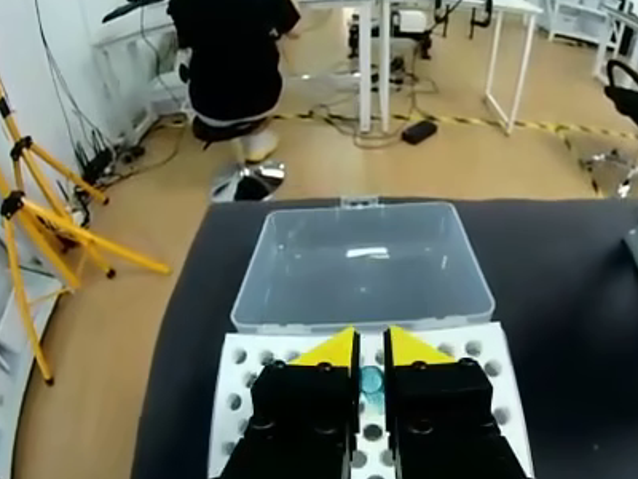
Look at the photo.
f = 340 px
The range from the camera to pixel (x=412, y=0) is 111 centimeters.
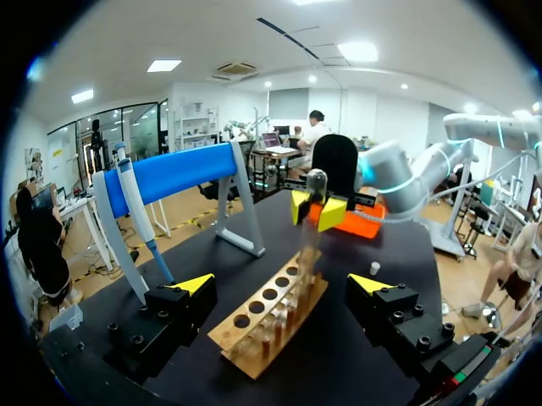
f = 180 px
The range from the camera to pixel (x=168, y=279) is 23 centimeters.
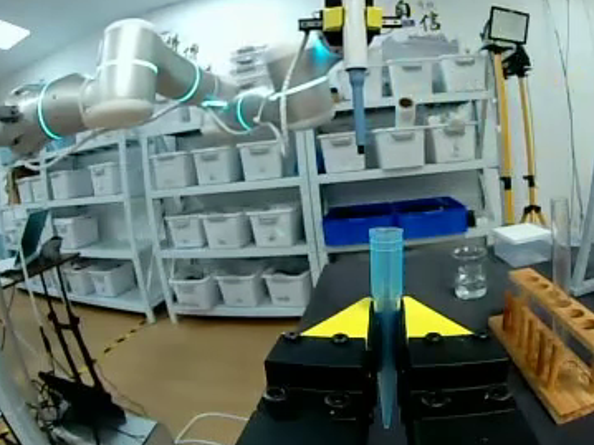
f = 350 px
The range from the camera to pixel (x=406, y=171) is 191 centimeters.
